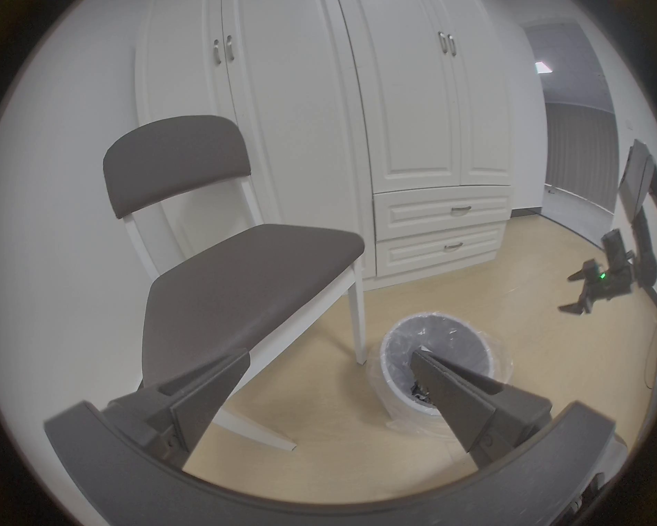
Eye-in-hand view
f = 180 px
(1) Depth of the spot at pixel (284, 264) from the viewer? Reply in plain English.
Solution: Somewhere near 27.1 centimetres.
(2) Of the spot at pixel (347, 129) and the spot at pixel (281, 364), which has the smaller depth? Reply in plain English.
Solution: It looks like the spot at pixel (347, 129) is nearer.
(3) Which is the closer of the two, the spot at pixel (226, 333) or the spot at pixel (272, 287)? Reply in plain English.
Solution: The spot at pixel (226, 333) is closer.
